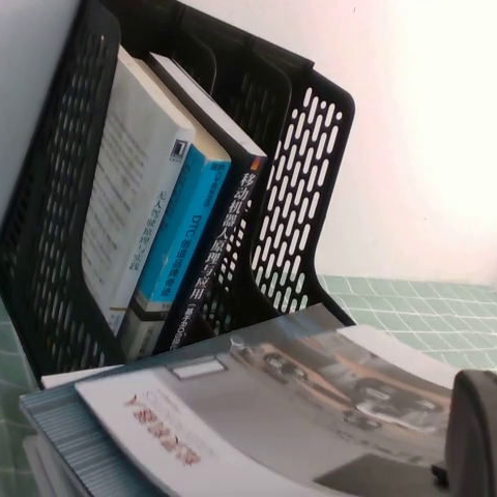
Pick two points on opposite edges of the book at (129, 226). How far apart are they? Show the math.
Real span ~ 16.0 cm
Edge pixels: (110, 326), (158, 83)
Span in pixels = sqrt((158 - 110)**2 + (326 - 83)**2) = 248 px
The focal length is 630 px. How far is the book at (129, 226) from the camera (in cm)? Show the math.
Depth = focal length * real span / span in pixels = 630 * 16.0 / 248 = 40.6 cm
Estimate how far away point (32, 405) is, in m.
0.34
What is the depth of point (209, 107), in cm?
41.4
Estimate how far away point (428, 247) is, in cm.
94.3
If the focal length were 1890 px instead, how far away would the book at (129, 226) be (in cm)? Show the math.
Depth = focal length * real span / span in pixels = 1890 * 16.0 / 248 = 121.9 cm
